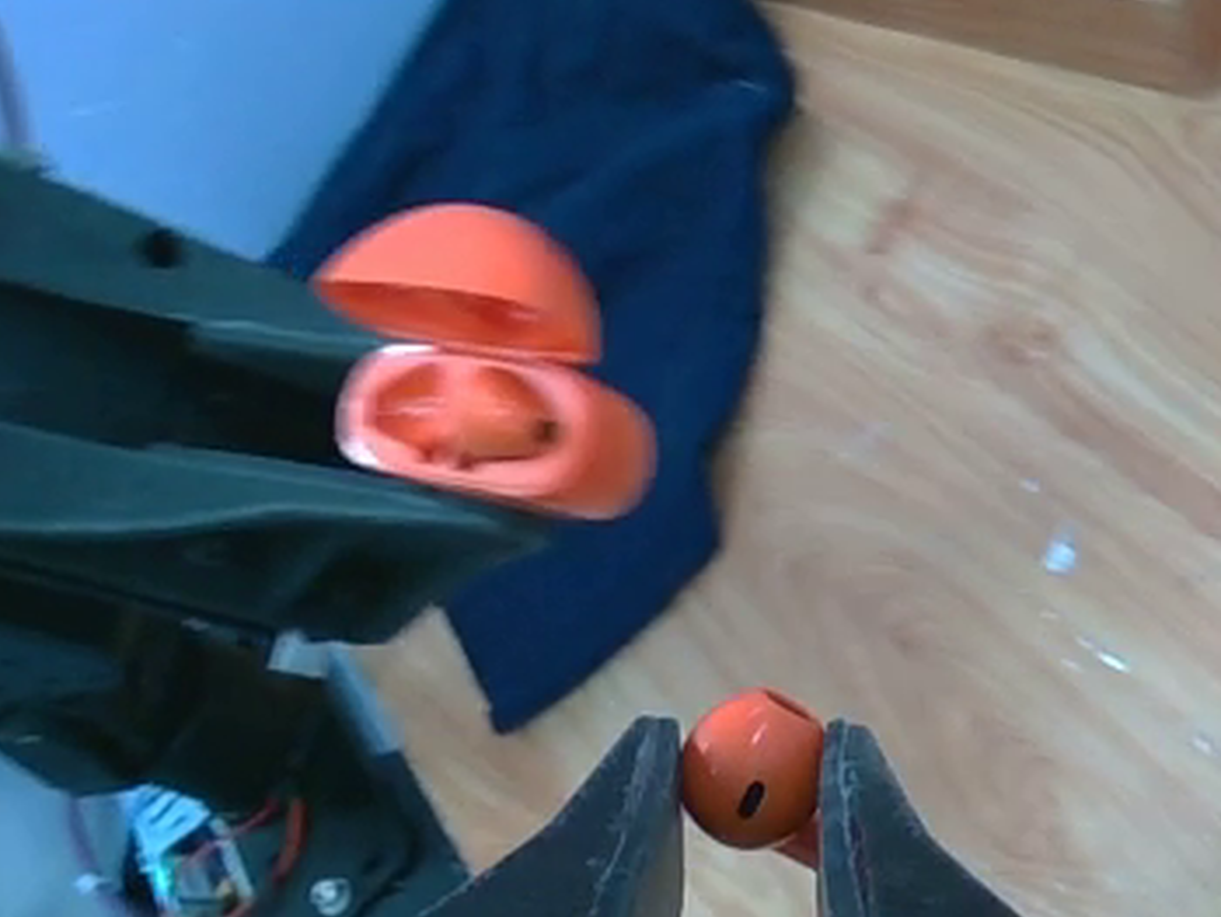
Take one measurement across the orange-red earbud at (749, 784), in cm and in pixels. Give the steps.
Real size ≈ 1.6 cm
Edges: (745, 847), (756, 691)
Apparent size = √((756 - 745)² + (847 - 691)²) = 156 px
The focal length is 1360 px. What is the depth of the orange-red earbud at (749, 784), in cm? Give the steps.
Distance from the camera = focal length · real size / apparent size = 1360 · 1.6 / 156 = 13.9 cm
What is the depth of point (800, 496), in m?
0.492
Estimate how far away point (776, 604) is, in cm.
47.7
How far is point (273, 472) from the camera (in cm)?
23.2
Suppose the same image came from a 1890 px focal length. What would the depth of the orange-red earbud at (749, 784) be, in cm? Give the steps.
Distance from the camera = focal length · real size / apparent size = 1890 · 1.6 / 156 = 19.4 cm
